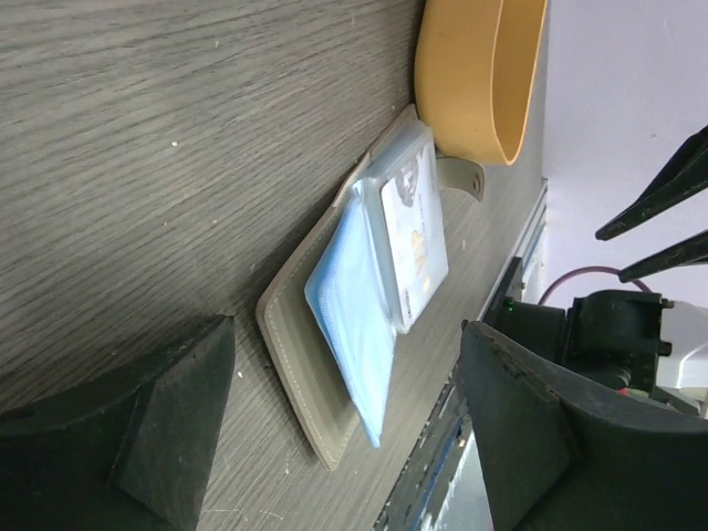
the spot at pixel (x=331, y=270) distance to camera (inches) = 6.8
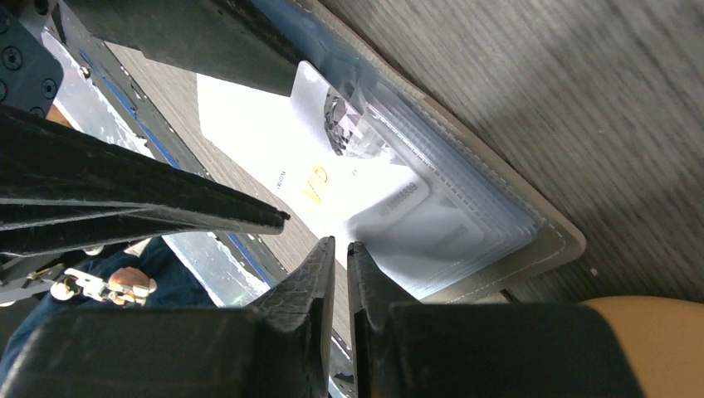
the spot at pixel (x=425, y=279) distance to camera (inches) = 5.2
